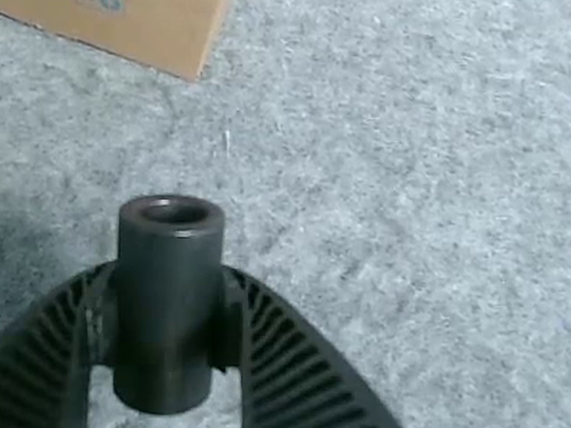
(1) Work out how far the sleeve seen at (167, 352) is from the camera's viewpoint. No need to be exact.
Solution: Depth: 12 centimetres.
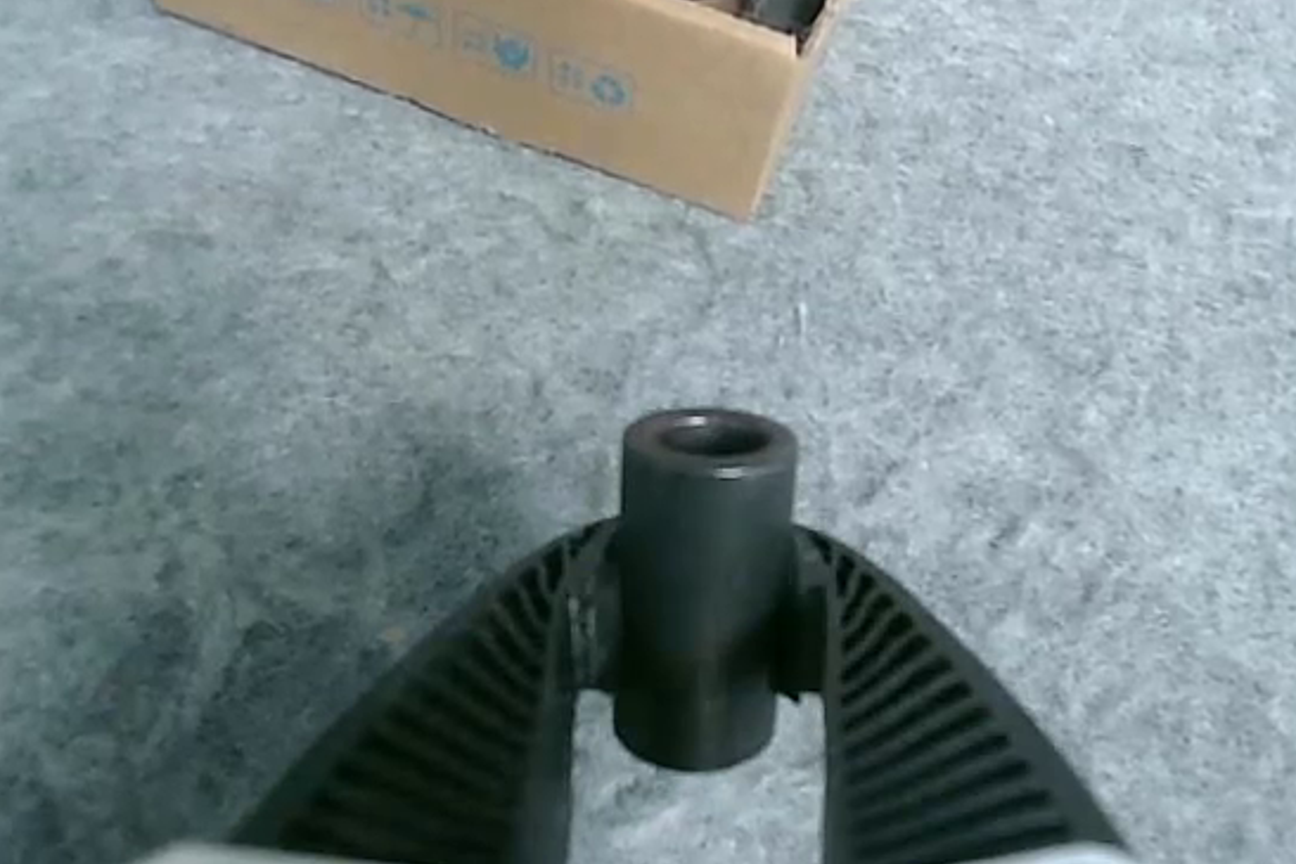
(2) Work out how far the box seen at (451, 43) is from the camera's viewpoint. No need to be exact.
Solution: Depth: 23 centimetres.
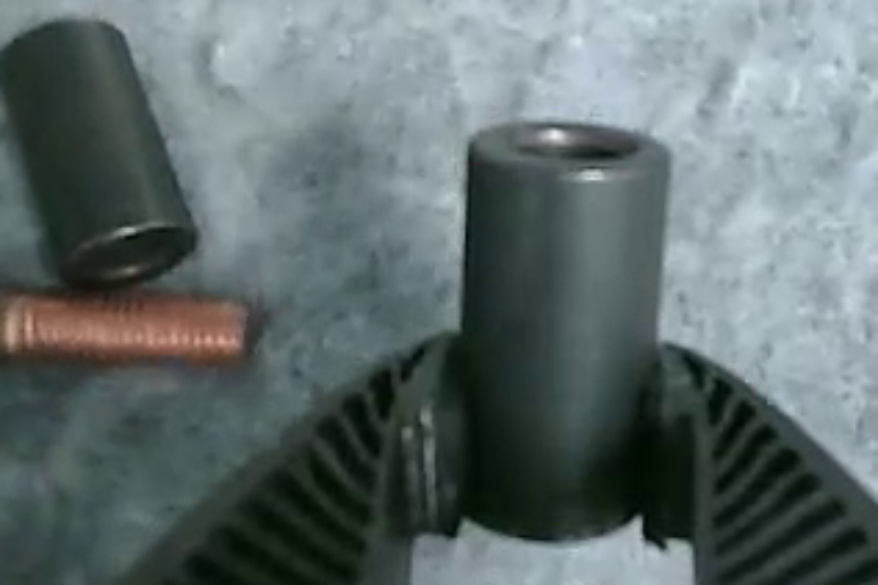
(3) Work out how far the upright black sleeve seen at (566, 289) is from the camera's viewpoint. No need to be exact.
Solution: Depth: 11 centimetres.
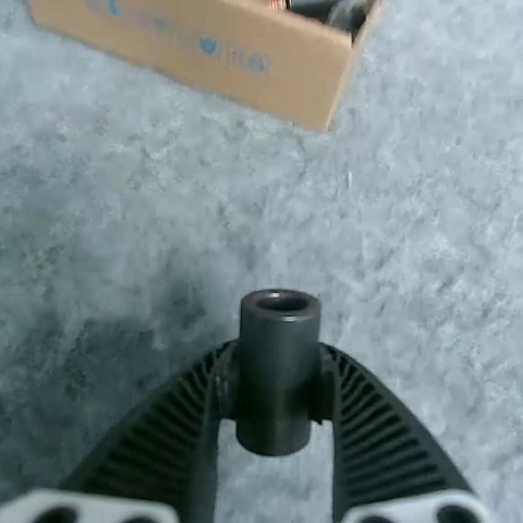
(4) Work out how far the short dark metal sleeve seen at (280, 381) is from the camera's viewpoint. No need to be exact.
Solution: Depth: 11 centimetres.
